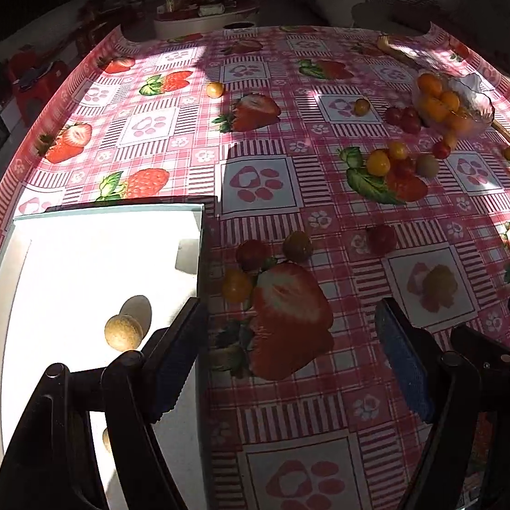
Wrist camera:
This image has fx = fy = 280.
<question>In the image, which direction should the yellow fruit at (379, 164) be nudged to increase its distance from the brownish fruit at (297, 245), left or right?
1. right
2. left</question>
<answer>1. right</answer>
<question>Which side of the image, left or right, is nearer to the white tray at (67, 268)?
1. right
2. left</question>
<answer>2. left</answer>
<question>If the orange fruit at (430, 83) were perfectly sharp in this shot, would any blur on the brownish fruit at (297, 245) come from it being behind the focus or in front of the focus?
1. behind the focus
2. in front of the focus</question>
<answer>2. in front of the focus</answer>
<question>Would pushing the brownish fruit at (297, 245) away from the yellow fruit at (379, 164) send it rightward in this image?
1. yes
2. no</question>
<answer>2. no</answer>
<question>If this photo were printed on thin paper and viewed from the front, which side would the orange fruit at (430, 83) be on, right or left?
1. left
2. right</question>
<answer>2. right</answer>
